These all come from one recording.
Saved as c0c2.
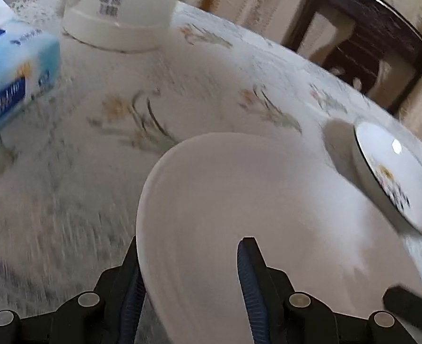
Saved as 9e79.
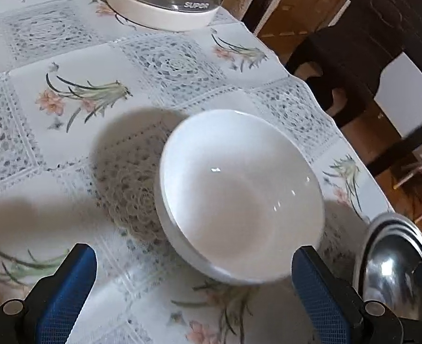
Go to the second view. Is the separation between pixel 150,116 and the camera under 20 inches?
Yes
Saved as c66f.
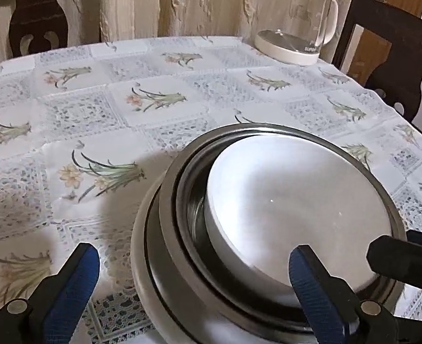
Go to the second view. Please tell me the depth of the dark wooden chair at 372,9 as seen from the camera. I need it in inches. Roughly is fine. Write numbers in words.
Fourteen inches
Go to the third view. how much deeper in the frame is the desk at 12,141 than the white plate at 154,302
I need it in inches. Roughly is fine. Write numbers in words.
Five inches
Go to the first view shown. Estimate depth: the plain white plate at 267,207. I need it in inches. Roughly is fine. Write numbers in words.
Seven inches
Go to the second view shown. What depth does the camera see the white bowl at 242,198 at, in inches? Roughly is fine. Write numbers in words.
Nine inches
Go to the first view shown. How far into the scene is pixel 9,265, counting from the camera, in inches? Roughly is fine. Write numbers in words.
Four inches
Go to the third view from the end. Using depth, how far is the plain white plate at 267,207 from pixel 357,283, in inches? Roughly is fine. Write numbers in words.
Three inches
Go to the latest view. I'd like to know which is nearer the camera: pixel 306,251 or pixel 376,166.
Pixel 306,251
